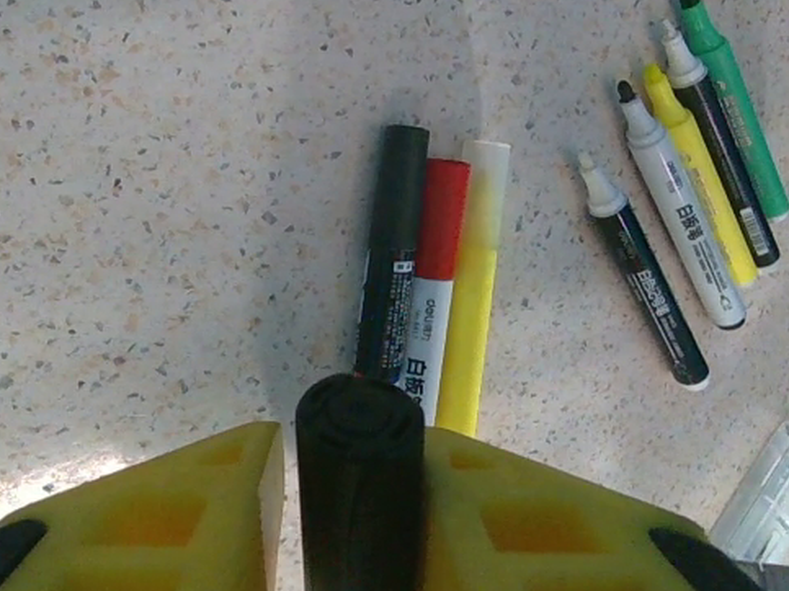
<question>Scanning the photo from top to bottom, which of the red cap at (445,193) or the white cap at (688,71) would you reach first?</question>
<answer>the white cap</answer>
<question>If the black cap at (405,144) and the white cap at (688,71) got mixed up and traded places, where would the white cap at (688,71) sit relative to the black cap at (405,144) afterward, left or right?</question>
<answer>left</answer>
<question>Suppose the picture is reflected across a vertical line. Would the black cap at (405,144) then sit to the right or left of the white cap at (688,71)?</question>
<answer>right</answer>
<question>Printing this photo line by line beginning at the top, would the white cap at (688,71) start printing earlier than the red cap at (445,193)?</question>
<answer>yes</answer>
